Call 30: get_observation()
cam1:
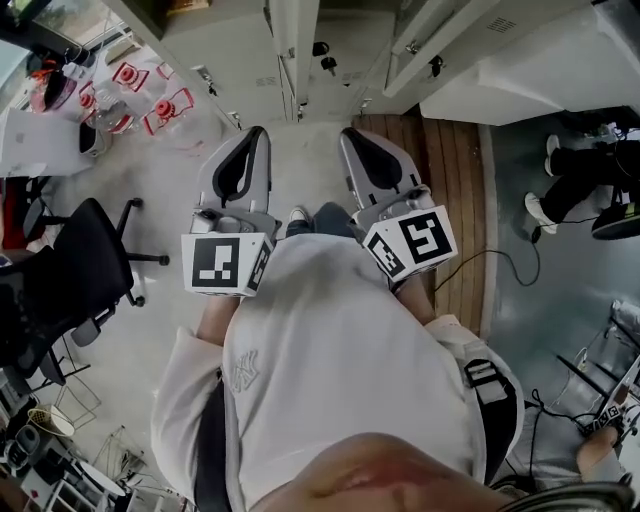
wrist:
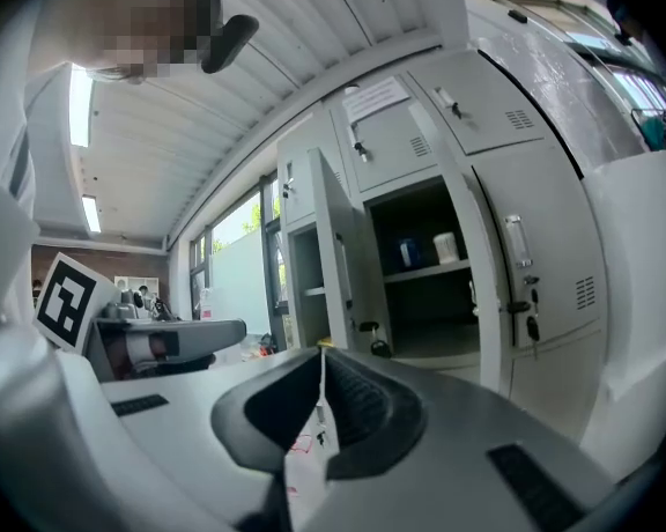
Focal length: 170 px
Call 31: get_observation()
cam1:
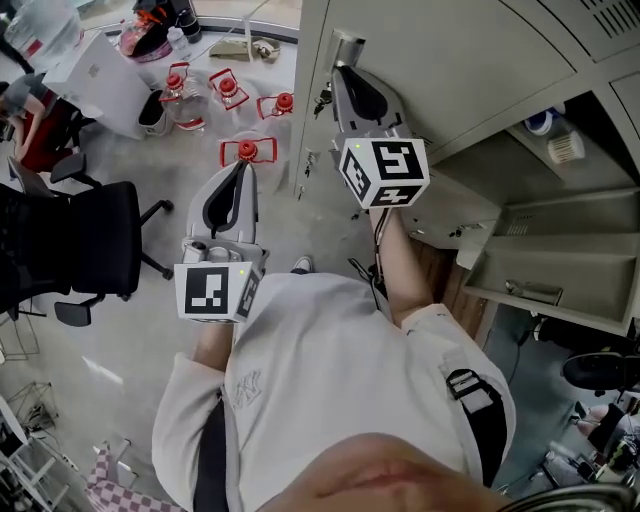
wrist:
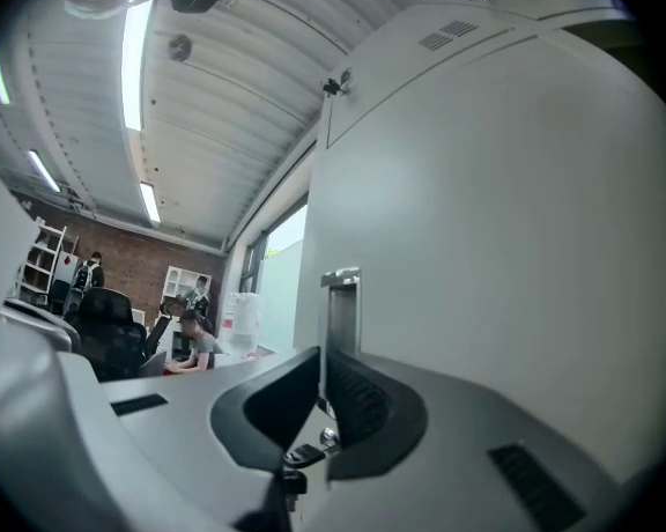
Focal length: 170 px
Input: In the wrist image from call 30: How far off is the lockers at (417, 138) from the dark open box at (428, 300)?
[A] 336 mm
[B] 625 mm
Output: [B] 625 mm
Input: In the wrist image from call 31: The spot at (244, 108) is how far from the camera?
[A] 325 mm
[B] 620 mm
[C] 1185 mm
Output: [C] 1185 mm
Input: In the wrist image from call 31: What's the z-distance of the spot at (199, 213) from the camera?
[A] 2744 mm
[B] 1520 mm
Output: [A] 2744 mm
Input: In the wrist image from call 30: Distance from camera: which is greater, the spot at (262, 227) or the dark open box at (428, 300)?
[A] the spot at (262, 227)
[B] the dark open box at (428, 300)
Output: [A] the spot at (262, 227)
